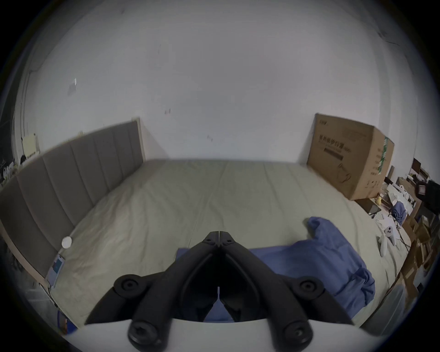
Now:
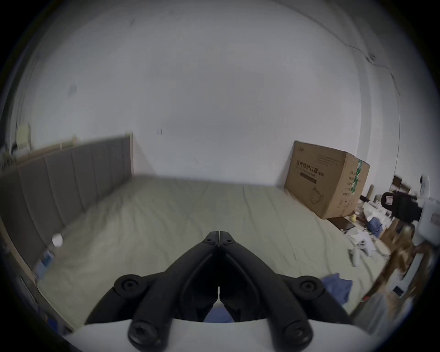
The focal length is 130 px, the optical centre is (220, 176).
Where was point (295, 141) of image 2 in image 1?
[316, 114]
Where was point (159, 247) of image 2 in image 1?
[172, 241]
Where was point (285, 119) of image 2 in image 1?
[304, 90]
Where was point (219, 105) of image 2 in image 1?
[230, 77]
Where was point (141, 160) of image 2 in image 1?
[152, 144]
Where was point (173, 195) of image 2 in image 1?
[187, 178]
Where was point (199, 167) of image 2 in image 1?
[214, 146]
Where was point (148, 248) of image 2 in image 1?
[160, 243]
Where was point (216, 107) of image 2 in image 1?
[227, 79]
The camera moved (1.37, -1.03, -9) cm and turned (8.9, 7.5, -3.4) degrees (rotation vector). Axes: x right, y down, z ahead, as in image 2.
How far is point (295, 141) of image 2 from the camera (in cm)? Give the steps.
Match in image 1: (316, 114)
Lens distortion: too large to triangulate
Depth ~ 113.4 cm
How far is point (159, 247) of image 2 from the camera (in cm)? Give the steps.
Match in image 1: (172, 241)
Lens distortion: too large to triangulate
Depth ~ 39.8 cm
